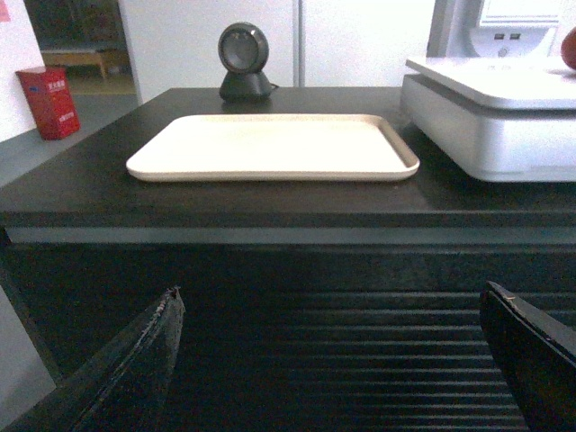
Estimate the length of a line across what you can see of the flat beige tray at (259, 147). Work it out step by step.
Physical size ≈ 31.1 cm
Endpoints: (141, 147), (409, 147)
Size in pixels = 409 - 141 = 268 px
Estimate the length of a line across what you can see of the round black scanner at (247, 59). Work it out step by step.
Physical size ≈ 13.4 cm
Endpoints: (246, 22), (249, 100)
Size in pixels = √((249 - 246)² + (100 - 22)²) = 78 px
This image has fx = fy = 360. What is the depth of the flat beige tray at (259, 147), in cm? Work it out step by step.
Depth = focal length × physical size / size in pixels = 360 × 31.1 / 268 = 41.8 cm
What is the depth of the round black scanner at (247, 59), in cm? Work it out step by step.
Depth = focal length × physical size / size in pixels = 360 × 13.4 / 78 = 61.8 cm
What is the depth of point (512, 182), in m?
0.35
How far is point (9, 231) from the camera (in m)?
0.33
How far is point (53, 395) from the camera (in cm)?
6.6
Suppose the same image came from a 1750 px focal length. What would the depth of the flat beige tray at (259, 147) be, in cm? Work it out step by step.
Depth = focal length × physical size / size in pixels = 1750 × 31.1 / 268 = 203.1 cm
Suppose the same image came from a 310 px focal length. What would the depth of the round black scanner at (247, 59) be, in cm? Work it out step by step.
Depth = focal length × physical size / size in pixels = 310 × 13.4 / 78 = 53.3 cm
